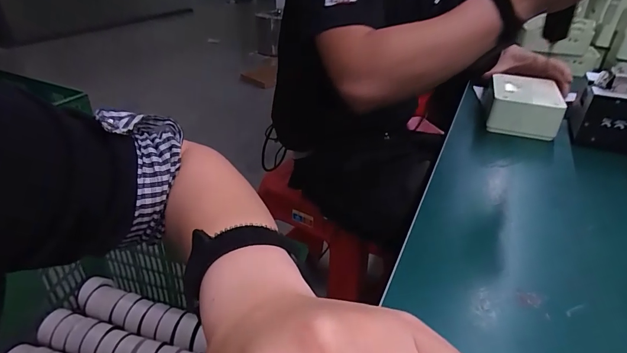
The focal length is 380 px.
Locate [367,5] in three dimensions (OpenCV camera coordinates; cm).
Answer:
(8.0, -25.4, 56.4)

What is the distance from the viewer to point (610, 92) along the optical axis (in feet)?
1.851

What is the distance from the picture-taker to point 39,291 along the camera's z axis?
0.962 m

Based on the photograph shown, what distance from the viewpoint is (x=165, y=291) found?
1.107 metres

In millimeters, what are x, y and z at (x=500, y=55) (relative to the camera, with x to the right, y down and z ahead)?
(374, -241, 758)

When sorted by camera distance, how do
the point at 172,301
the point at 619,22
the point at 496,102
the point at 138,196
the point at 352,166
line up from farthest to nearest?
the point at 172,301, the point at 619,22, the point at 352,166, the point at 496,102, the point at 138,196

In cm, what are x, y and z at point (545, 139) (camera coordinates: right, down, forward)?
(36.9, -5.9, 60.4)

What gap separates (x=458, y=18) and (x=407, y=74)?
3.44 inches

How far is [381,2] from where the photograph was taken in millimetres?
564

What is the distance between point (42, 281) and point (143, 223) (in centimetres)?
92.8

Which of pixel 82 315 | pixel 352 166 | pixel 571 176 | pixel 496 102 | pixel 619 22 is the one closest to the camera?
pixel 571 176

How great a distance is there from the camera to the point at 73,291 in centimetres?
105.7

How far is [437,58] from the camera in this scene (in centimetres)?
48.3

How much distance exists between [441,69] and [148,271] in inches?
37.29

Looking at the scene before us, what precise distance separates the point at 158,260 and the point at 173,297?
0.471 ft

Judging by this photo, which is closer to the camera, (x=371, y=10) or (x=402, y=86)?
(x=402, y=86)

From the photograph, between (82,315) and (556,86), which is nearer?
(556,86)

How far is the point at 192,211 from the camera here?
26.4 centimetres

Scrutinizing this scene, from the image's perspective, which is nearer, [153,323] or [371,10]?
[371,10]

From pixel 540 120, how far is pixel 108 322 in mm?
1064

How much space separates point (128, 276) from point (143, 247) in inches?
5.67

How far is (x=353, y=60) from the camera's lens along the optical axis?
2.079 ft

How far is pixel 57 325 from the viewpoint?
3.143 ft
